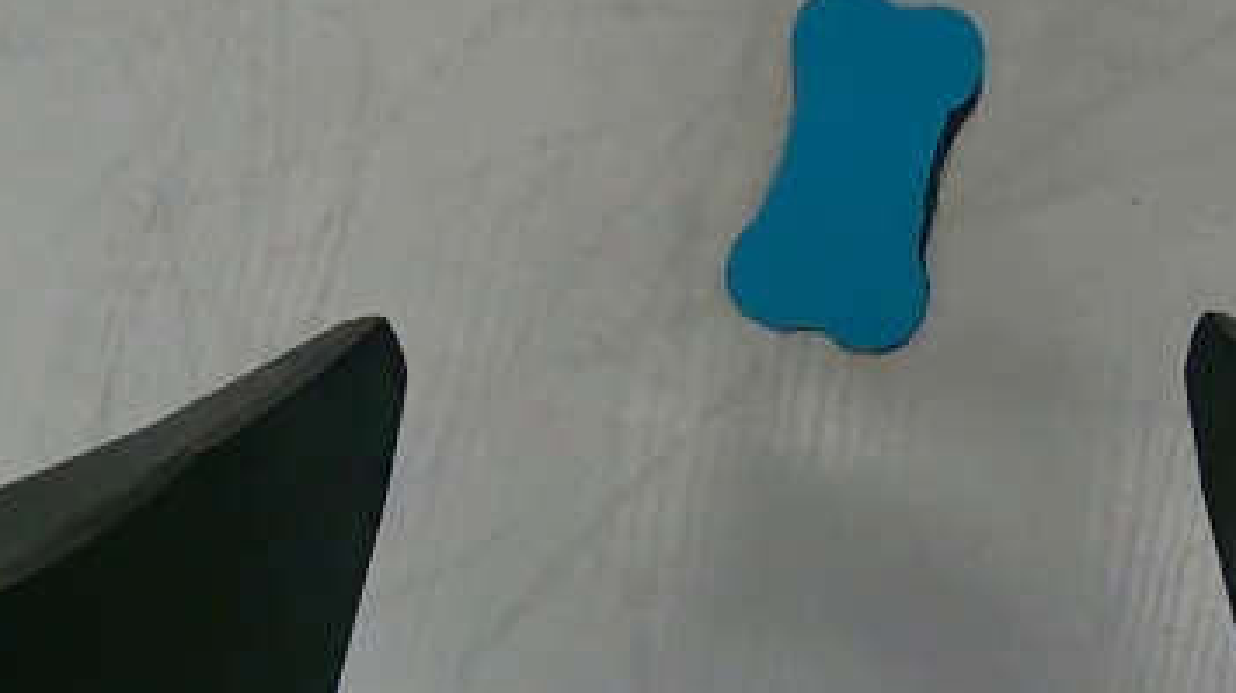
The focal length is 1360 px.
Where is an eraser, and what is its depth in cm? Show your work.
Position in the image: (854, 172)
Opposite edges: (814, 334), (897, 6)
Span in pixels = sqrt((897 - 814)**2 + (334 - 6)**2) = 338 px
True span ~ 7.0 cm
Depth = focal length * true span / span in pixels = 1360 * 7.0 / 338 = 28.2 cm
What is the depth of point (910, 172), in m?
0.277
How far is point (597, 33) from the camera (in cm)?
31.0
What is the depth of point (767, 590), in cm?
28.3
